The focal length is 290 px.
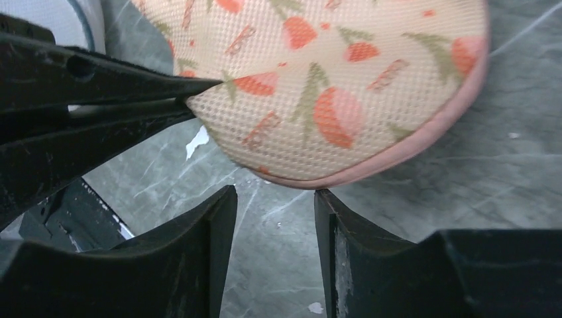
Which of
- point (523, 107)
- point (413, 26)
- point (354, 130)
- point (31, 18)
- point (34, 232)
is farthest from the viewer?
point (34, 232)

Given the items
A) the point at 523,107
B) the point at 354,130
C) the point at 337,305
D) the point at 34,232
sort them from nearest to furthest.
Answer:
the point at 337,305, the point at 354,130, the point at 523,107, the point at 34,232

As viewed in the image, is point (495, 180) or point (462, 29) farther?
point (495, 180)

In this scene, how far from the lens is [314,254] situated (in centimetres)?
22.3

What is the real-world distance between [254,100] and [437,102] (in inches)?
3.35

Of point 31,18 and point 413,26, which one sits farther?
point 31,18

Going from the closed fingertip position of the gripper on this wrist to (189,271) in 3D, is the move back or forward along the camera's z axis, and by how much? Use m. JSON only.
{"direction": "back", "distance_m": 0.070}

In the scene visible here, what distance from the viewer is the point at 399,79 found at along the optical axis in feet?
0.445

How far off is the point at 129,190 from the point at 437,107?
0.300 metres

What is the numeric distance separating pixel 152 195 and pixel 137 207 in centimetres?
2.5

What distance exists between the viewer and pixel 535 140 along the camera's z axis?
171 mm

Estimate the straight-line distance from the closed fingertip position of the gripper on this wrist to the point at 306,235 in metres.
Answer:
0.091

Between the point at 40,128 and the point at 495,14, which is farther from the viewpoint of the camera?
the point at 495,14

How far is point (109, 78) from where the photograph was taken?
10.6 centimetres

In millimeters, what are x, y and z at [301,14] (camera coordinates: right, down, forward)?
(9, -86, 172)

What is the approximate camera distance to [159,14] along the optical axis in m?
0.187

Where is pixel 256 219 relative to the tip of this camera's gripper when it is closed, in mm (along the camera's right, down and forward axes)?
(-20, 34, 95)

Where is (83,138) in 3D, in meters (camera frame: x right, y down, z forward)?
(-0.071, -0.007, 0.100)

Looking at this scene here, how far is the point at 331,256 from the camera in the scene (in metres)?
0.095

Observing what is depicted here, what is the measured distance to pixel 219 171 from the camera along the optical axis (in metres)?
0.261

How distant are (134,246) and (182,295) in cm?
1.8

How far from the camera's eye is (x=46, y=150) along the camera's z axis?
0.087 metres

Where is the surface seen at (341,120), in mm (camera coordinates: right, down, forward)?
(25, -17, 132)

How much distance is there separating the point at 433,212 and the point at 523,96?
0.294ft

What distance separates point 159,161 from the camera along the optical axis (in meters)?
0.290

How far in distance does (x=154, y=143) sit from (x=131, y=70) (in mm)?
195

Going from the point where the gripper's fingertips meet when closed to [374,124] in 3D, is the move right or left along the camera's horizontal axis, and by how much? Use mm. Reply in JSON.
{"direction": "right", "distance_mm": 46}
